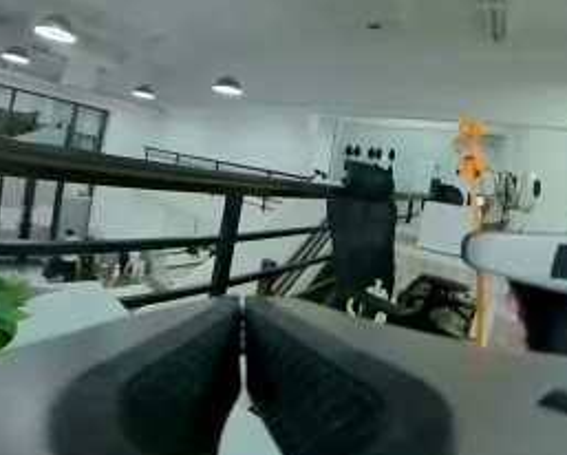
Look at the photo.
How much further from the camera does the point at (65, 263) appear to be than the point at (409, 82)?
5.0 feet
Is the separation between the point at (471, 244) and the camera under 0.36 feet? (yes/no)
no
ok so the point at (27, 104) and the point at (400, 235), which one is further away from the camera in this shot
the point at (27, 104)
What's the camera depth reading for the point at (444, 32)?
13.8 feet
what is distance between the point at (471, 244) and the point at (27, 104)
22.7 feet
please estimate depth for the point at (437, 65)
14.3 feet
Taking depth into account, what's the distance between the point at (65, 263) and the point at (437, 65)?
25.3 feet
